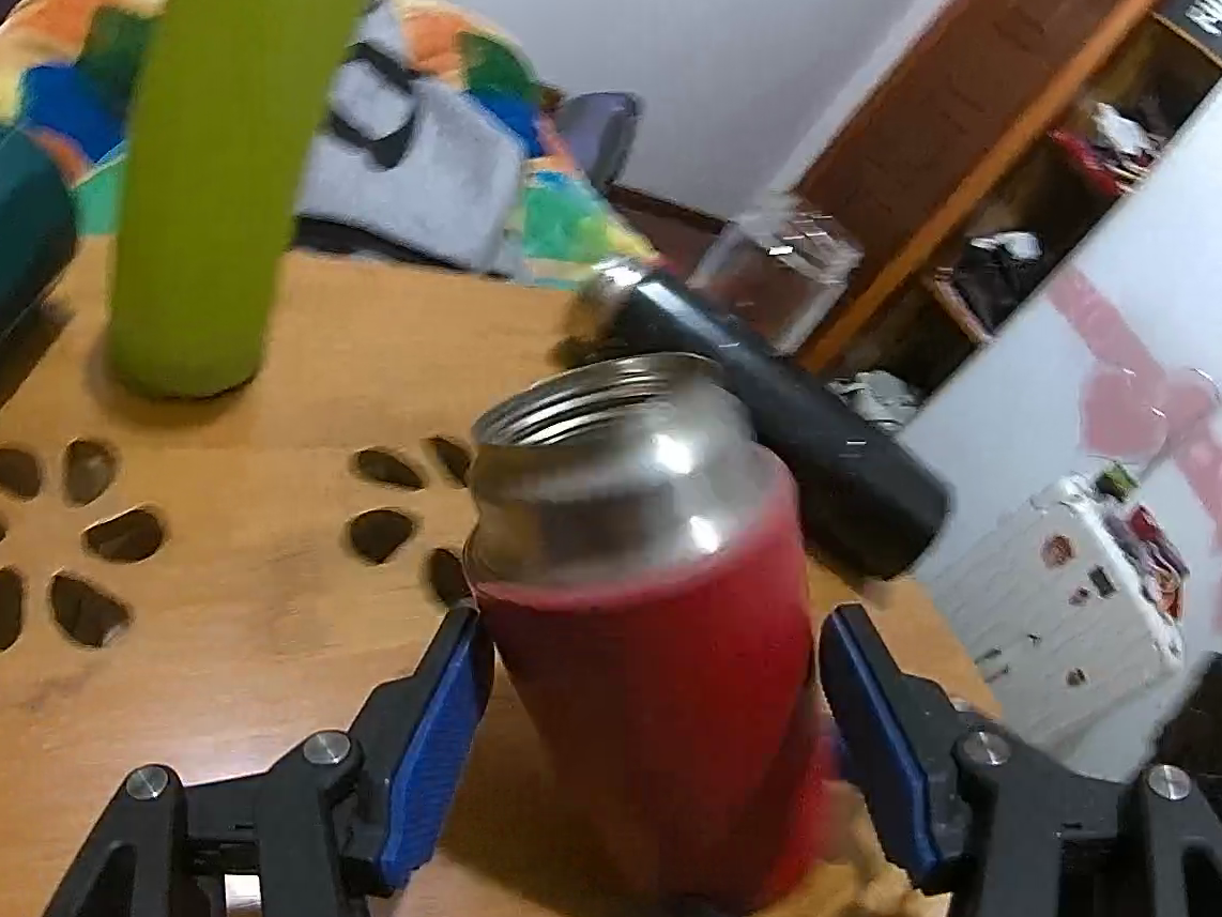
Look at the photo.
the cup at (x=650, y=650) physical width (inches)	2
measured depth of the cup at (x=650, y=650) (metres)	0.09
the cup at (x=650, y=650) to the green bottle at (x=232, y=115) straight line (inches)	7
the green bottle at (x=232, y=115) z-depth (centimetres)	13
